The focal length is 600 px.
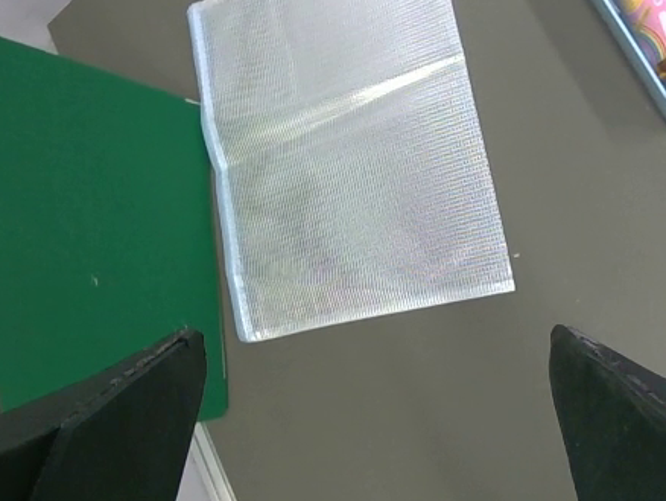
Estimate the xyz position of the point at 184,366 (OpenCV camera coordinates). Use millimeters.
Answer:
(-34, 27, 138)

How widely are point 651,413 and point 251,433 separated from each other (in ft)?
1.548

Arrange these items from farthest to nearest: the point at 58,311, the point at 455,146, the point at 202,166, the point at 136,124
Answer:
the point at 202,166
the point at 136,124
the point at 455,146
the point at 58,311

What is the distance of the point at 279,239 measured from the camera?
520 mm

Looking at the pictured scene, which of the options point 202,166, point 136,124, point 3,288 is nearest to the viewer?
point 3,288

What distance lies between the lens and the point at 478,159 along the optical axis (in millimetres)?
443

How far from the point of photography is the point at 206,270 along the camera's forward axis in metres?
0.531

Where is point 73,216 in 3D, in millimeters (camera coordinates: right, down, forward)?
(-185, -24, 436)

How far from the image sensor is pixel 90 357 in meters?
0.430

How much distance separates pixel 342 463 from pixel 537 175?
0.897 ft

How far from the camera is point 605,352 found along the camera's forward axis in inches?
4.55

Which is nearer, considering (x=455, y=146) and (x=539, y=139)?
(x=539, y=139)

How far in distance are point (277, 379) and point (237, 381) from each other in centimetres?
4.1

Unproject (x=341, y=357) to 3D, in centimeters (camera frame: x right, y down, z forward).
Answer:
(0.7, 8.7, 48.6)

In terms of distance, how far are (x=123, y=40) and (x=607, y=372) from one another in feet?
2.050

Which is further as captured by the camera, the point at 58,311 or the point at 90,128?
the point at 90,128

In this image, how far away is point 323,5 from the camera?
515 millimetres

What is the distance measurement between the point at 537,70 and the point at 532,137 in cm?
4.9

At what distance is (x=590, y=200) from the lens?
40.4cm

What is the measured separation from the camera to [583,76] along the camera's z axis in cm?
41.1

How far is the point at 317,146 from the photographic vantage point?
0.508 m

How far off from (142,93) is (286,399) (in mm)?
283

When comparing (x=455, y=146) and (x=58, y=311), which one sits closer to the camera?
(x=58, y=311)
